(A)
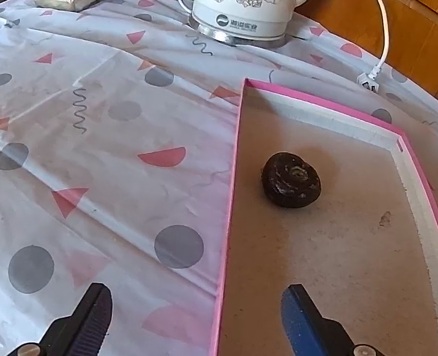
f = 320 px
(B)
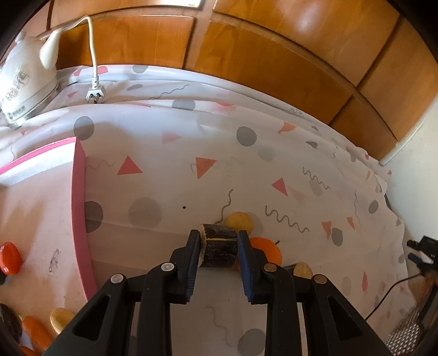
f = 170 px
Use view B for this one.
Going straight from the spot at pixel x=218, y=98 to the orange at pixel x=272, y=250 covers 24.5 cm.
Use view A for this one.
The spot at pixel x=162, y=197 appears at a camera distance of 21.7 cm.
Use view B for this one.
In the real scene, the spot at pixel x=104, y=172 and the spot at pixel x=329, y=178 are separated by 34.0 cm, point to point.
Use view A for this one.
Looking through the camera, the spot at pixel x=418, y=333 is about 18.0 cm away.
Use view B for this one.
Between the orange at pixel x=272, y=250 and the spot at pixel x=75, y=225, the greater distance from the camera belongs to the orange at pixel x=272, y=250.
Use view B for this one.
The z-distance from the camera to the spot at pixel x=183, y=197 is 16.2 cm.
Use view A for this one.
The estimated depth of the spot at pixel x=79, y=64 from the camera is 31.7 cm.
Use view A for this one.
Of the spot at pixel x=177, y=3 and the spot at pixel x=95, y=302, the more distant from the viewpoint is the spot at pixel x=177, y=3.
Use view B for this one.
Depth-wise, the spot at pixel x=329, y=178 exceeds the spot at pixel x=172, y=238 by 12.1 cm.
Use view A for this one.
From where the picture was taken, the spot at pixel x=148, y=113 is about 28.0 cm away.
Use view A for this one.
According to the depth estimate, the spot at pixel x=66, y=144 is 23.2 cm from the camera.
